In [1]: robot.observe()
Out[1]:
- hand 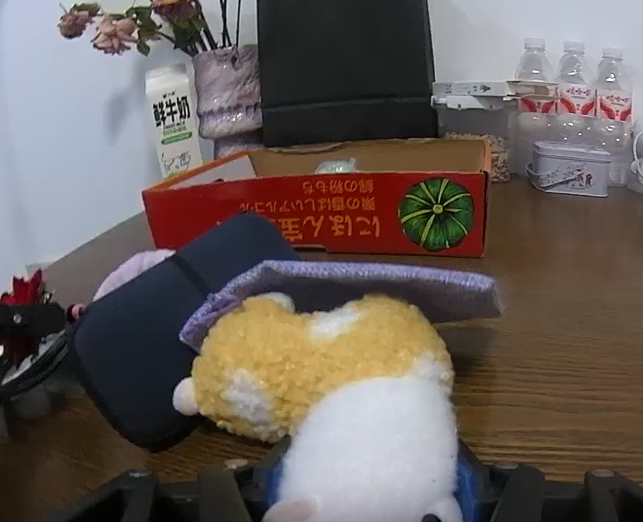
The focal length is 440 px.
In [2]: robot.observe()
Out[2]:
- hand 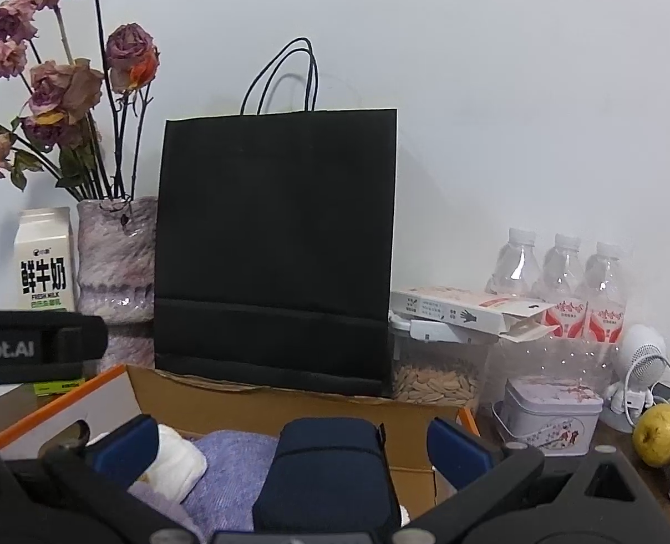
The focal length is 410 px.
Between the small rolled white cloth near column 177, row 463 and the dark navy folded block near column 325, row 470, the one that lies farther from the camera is the small rolled white cloth.
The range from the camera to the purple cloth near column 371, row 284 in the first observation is 16.0 cm.
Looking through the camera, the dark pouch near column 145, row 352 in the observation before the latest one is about 17.9 cm away.
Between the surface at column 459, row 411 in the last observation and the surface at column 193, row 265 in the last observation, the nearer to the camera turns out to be the surface at column 459, row 411 in the last observation.
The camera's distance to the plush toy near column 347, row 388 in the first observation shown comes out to 12.5 cm.
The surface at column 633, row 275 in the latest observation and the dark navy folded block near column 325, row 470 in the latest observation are 50.3 cm apart.
